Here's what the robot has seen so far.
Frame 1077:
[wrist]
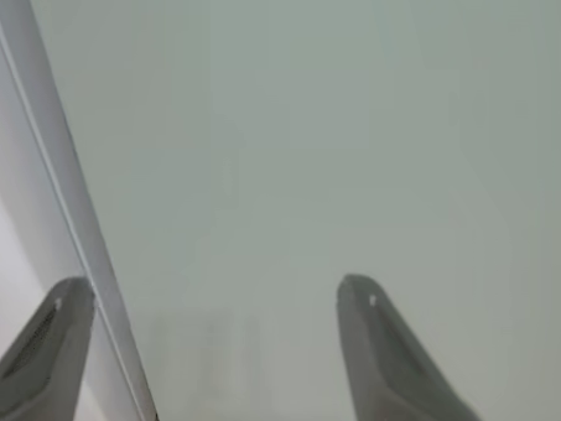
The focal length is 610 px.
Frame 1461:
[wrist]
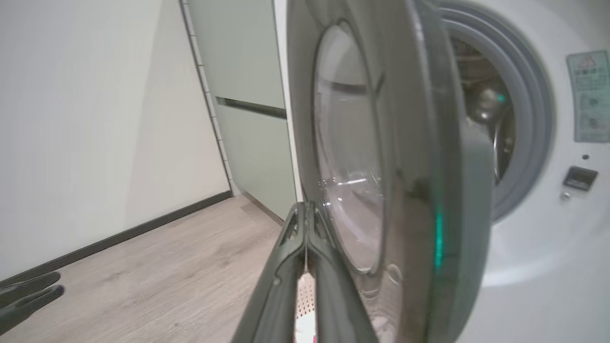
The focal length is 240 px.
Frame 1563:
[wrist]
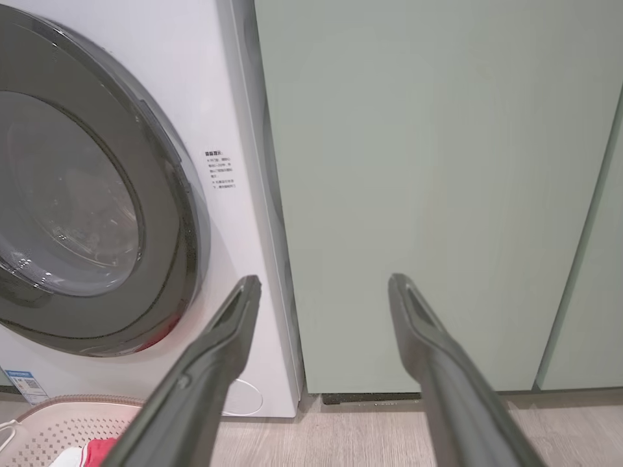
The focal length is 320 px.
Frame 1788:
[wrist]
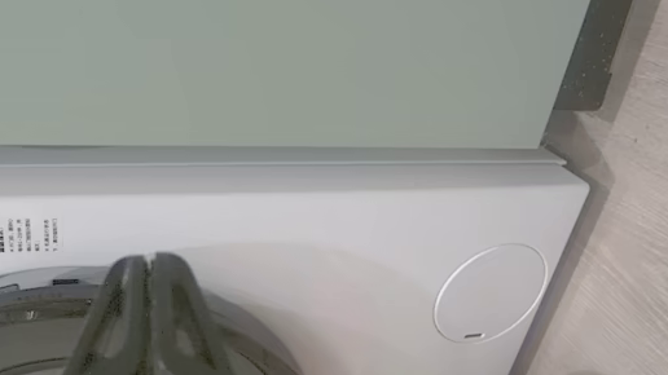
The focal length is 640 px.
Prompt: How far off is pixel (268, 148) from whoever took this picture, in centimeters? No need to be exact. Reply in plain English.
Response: Roughly 55 cm from the viewpoint.

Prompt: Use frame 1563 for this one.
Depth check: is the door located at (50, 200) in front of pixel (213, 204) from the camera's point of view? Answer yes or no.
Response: no

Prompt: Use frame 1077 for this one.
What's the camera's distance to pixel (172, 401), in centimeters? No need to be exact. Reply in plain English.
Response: It's roughly 39 cm from the lens.

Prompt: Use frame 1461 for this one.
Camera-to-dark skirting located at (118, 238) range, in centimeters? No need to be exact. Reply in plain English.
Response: Estimated at 101 cm.

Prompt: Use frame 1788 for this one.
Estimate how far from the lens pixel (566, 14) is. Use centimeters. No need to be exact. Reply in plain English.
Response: Roughly 57 cm from the viewpoint.

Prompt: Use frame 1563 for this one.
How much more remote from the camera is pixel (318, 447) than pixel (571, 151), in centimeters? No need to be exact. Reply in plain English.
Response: 19 cm behind.

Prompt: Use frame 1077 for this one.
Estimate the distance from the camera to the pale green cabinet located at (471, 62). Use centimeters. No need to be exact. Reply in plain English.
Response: Somewhere near 24 cm.

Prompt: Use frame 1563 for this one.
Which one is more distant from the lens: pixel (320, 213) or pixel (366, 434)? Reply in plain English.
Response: Pixel (366, 434) is the more distant one.

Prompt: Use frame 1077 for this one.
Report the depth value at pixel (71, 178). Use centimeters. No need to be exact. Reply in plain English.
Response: 27 cm or so.

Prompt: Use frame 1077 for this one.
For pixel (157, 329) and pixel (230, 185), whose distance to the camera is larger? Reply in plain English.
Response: Pixel (157, 329) is more distant.

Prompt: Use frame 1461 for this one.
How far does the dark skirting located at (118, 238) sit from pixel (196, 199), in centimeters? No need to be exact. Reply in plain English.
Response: Roughly 36 cm.

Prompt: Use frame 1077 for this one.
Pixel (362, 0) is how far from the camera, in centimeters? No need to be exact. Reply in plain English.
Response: About 22 cm.

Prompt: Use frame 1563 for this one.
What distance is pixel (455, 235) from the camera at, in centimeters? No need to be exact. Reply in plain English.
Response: Maybe 45 cm.

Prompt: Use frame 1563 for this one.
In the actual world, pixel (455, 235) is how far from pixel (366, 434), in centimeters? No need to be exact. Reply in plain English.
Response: roughly 44 cm

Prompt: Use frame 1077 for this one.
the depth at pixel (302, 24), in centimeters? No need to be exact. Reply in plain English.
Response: 22 cm, roughly.

